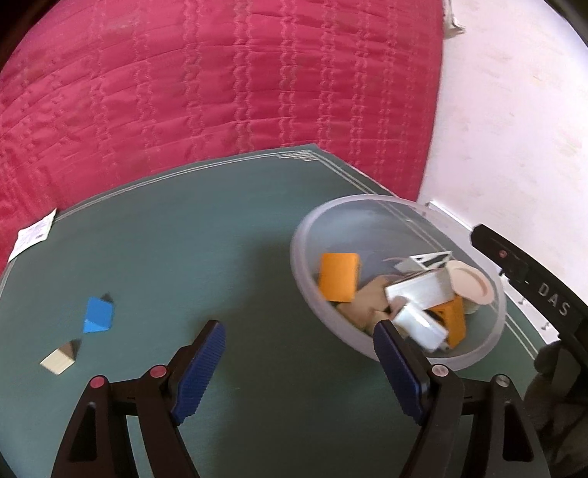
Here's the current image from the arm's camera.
Depth estimate for the spot at pixel (169,286), please. Answer in centimeters. About 20.8 cm
So how far is the spot at pixel (209,206) from the blue wooden wedge block near (99,315)? Answer in centimeters. About 20.8 cm
Is the separation between the blue wooden wedge block near (99,315) and the camera under 30 cm? Yes
